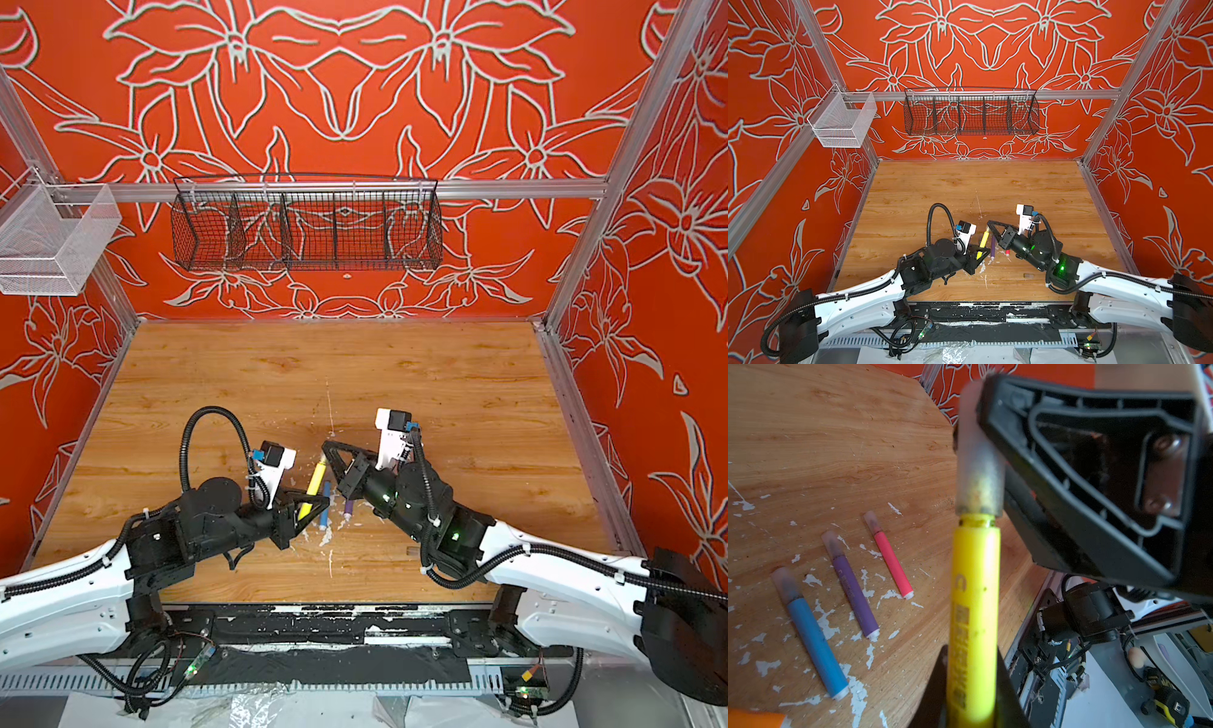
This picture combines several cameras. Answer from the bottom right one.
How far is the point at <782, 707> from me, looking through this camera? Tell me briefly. The point at <782, 707> appears at a camera distance of 6.7 inches.
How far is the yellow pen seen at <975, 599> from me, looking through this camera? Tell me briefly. The yellow pen seen at <975, 599> appears at a camera distance of 2.2 inches.
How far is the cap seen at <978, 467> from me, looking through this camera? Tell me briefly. The cap seen at <978, 467> appears at a camera distance of 2.3 inches.
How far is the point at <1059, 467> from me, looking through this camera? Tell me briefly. The point at <1059, 467> appears at a camera distance of 2.4 inches.
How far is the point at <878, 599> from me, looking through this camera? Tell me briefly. The point at <878, 599> appears at a camera distance of 10.2 inches.
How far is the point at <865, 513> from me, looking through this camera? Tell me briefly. The point at <865, 513> appears at a camera distance of 11.6 inches.
